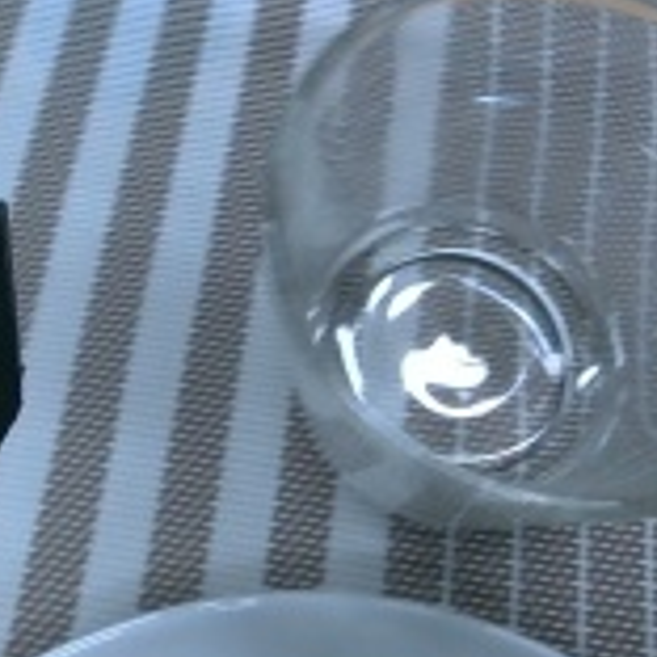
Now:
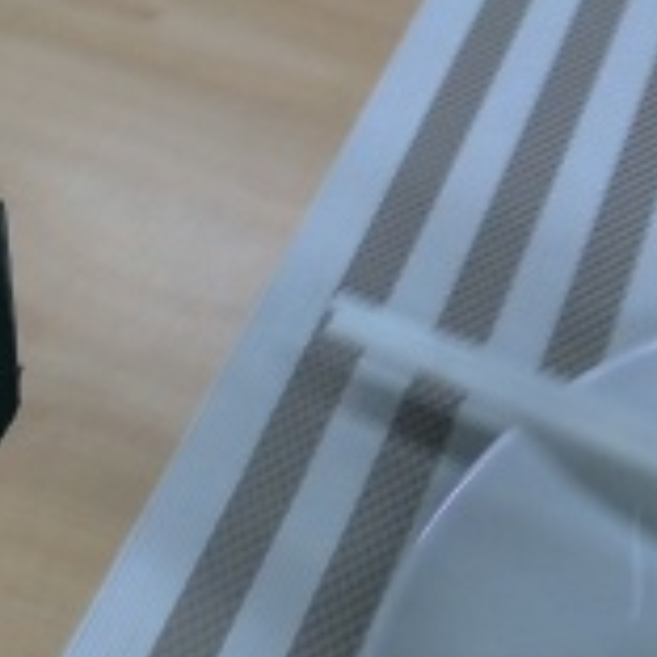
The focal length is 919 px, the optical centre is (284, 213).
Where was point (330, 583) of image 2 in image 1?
out of view
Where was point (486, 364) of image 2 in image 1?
out of view
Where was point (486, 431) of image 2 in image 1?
out of view
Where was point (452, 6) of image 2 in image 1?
out of view
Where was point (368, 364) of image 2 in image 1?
out of view
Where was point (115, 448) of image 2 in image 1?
out of view
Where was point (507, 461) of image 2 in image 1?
out of view
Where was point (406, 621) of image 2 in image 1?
out of view
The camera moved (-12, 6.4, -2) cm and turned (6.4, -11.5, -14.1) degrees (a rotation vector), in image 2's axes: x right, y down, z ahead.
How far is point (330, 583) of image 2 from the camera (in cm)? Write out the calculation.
Match in image 1: out of view, so can't triangulate
Depth ≈ 17.2 cm
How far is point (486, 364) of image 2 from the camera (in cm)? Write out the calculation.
Match in image 1: out of view, so can't triangulate
Depth ≈ 16.7 cm
